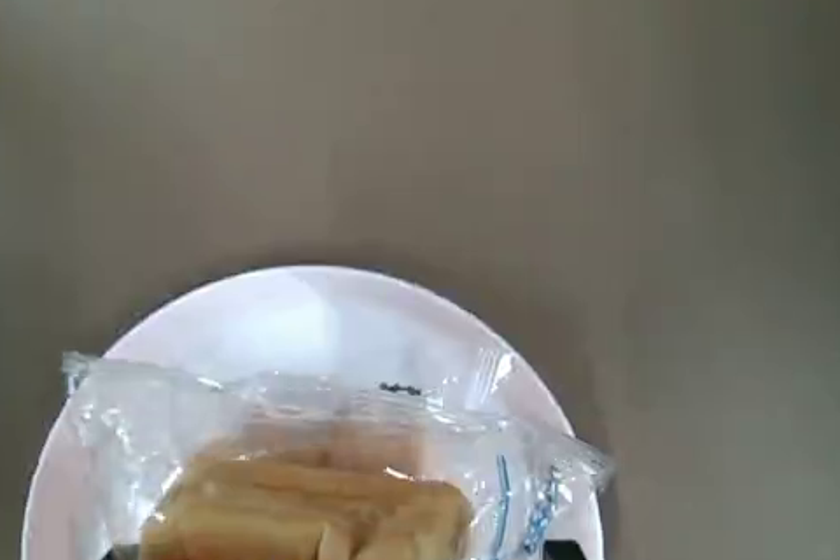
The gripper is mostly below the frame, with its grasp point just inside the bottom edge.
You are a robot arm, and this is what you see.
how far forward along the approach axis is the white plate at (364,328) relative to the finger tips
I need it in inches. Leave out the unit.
3.1
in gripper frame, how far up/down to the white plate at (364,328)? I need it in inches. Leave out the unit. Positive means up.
1.6
